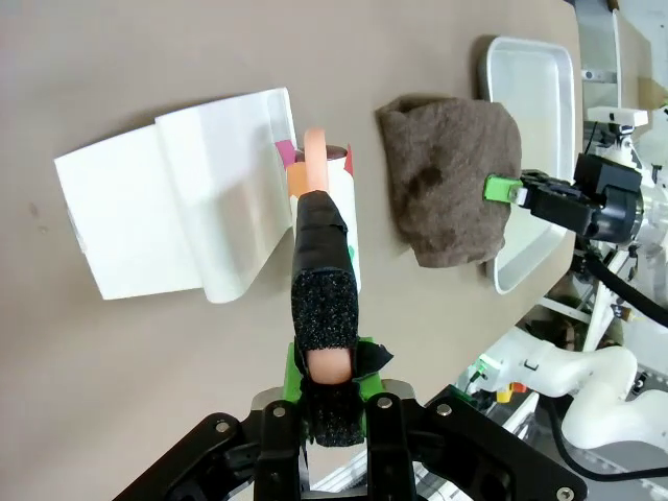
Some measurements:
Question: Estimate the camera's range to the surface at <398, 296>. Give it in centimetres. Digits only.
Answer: 42.3

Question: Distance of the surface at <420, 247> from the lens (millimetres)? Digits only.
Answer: 376

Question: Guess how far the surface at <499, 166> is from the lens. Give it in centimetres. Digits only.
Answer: 33.1

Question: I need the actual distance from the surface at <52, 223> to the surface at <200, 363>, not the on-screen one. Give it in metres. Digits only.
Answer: 0.165

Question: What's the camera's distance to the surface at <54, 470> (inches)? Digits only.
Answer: 8.9

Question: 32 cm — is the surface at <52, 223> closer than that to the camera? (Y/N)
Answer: Y

